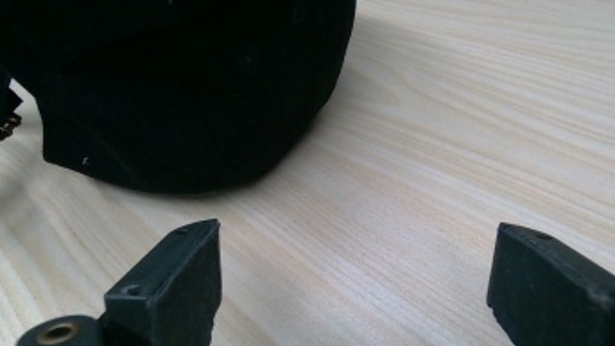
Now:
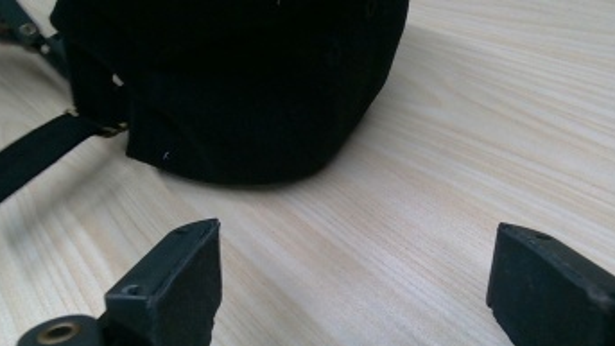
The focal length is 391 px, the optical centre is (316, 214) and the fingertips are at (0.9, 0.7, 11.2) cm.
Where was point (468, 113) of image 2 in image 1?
[427, 111]
